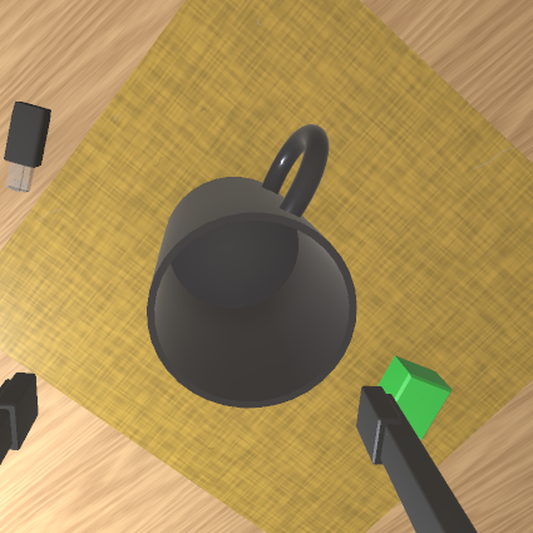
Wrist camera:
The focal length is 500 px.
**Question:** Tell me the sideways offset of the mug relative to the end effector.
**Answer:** Roughly 3.0 cm to the right for the mug.

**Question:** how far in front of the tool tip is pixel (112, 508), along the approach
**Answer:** I'd say 14.5 cm.

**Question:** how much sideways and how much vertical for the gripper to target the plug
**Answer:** Adjust 9.4 cm to the left and 6.4 cm up.

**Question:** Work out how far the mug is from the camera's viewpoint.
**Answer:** The mug sits about 29.5 cm away.

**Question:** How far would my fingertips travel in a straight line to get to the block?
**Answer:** Around 19.3 cm, I'd say.

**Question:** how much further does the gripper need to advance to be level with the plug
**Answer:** The plug is 13.6 cm ahead.

